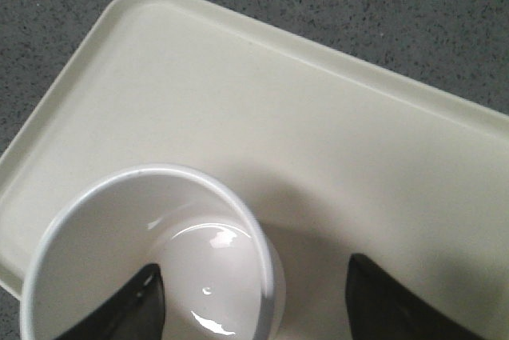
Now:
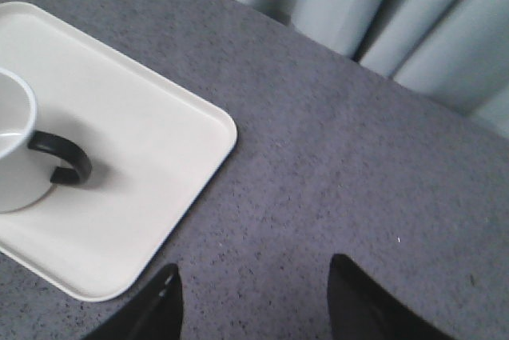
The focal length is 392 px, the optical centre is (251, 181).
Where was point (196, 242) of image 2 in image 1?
out of view
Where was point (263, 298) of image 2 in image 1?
out of view
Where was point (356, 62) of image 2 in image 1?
out of view
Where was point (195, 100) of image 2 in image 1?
[470, 121]
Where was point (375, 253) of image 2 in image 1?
out of view
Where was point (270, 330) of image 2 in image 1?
out of view
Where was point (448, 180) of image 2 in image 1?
out of view
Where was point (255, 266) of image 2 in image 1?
out of view
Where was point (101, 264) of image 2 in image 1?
out of view
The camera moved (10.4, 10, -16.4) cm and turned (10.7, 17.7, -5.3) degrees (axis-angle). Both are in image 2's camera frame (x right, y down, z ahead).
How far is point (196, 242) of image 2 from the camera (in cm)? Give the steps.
In image 1: out of view, so can't triangulate
Depth by eye ~ 34.6 cm
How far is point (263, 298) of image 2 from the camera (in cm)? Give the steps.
In image 1: out of view, so can't triangulate
Depth by eye ~ 33.3 cm
